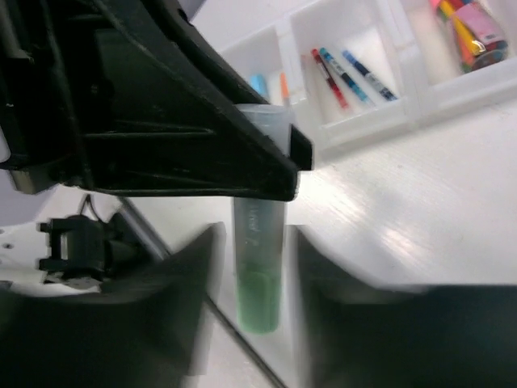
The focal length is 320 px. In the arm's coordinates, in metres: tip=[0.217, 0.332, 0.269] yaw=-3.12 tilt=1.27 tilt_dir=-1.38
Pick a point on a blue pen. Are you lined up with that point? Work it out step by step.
Blue pen: pixel (324, 52)
Going straight down, the gripper lands at: (253, 232)
Gap right in the image ~ -0.021 m, ignoring height (the point only appears right of the landing spot because of the viewpoint)
Gap up in the image ~ 0.309 m
Image right, in the arm's axes = (cos(yaw), sin(yaw)) = (cos(-3.12), sin(-3.12)) = (-1.000, -0.022)
Image up, in the arm's axes = (-sin(yaw), cos(yaw)) = (0.022, -1.000)
Move = gap right * image right + gap up * image up = -0.021 * (-1.000, -0.022) + 0.309 * (0.022, -1.000) = (0.028, -0.309) m
Goal = tip + move = (0.217, 0.332) + (0.028, -0.309) = (0.245, 0.023) m
Length of the move = sqrt(0.028**2 + (-0.309)**2) = 0.310 m
Lined up (within 0.02 m)? 0.310 >= 0.02, so no
